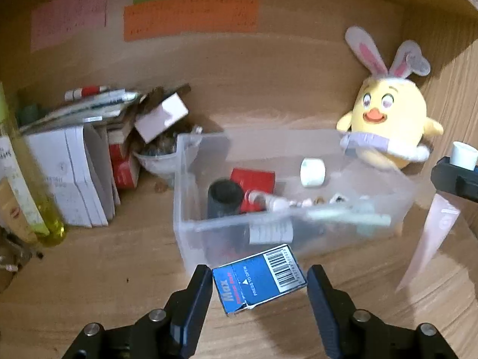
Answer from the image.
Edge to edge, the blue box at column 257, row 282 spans 2.8 centimetres.
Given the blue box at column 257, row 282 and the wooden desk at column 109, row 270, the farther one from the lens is the wooden desk.
